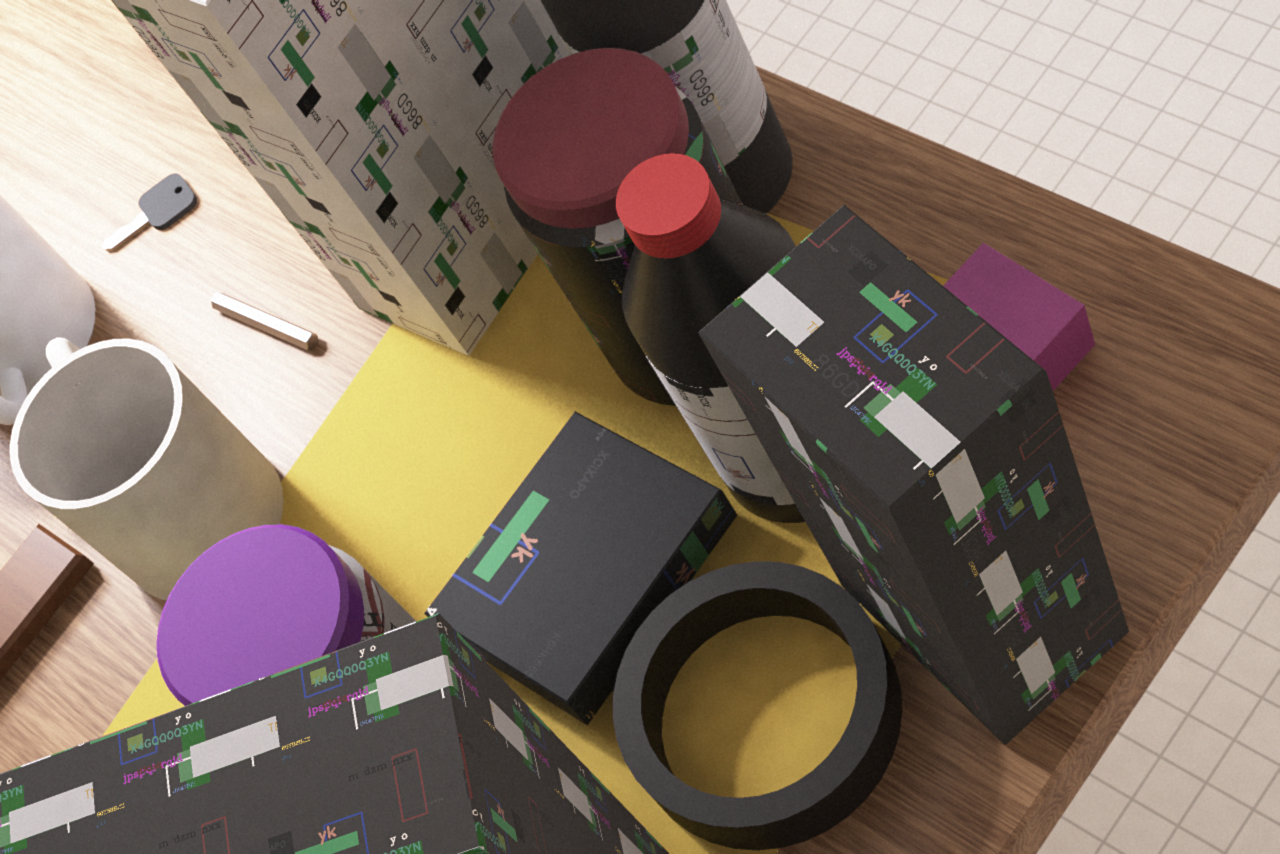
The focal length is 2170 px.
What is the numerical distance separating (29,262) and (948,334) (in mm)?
460

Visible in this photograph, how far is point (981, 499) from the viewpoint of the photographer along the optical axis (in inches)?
23.75

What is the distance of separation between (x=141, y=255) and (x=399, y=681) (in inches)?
18.16

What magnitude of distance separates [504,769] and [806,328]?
5.95 inches

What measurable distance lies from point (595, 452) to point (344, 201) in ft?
0.42

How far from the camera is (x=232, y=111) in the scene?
0.77 metres

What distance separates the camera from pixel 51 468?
83.2cm

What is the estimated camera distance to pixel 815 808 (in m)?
0.71

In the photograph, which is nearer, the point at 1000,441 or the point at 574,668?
the point at 1000,441

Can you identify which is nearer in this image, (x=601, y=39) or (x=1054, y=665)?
(x=1054, y=665)

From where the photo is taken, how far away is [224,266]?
3.075 ft

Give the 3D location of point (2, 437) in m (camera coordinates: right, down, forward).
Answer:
(-0.274, 0.005, 0.930)

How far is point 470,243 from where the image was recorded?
2.770 feet

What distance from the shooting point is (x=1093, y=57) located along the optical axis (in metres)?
1.97

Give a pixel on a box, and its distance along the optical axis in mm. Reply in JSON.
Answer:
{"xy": [925, 468], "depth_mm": 577}

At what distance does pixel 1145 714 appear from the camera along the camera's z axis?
65.30 inches

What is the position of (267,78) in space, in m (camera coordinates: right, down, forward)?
(-0.124, -0.116, 0.722)

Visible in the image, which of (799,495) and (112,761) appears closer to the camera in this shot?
(112,761)
